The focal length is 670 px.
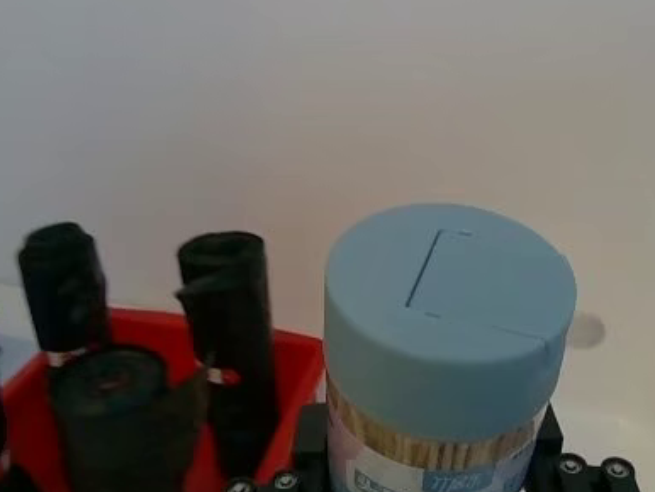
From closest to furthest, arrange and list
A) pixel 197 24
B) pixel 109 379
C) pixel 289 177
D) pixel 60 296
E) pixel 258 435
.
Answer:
pixel 109 379 < pixel 60 296 < pixel 258 435 < pixel 197 24 < pixel 289 177

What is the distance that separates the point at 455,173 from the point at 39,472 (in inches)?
12.80

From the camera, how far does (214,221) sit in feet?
1.793

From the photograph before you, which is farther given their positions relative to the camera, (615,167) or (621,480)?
(615,167)

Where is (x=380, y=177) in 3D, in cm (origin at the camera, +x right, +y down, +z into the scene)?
(4.0, -5.0, 48.6)

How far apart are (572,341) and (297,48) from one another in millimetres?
278

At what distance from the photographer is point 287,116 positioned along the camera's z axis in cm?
48.5

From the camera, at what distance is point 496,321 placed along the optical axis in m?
0.109

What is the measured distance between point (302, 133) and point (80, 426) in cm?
28.0

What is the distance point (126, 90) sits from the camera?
51.2 cm

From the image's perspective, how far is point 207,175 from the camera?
0.528 meters

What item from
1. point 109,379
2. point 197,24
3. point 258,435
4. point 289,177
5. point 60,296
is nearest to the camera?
point 109,379

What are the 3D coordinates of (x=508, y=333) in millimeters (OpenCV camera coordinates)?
(29, 14, 106)

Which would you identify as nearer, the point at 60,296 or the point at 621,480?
the point at 621,480

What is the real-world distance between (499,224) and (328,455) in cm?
6.1

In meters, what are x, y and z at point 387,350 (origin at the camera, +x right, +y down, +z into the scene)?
(0.010, 0.016, 0.106)

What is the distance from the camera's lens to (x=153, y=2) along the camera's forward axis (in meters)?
0.473

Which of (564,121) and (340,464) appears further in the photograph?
(564,121)

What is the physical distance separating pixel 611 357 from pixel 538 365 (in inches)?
14.87

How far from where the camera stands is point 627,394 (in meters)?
0.450

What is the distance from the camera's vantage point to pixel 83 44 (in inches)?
19.84

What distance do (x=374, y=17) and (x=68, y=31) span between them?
0.228 metres

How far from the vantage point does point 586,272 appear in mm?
474
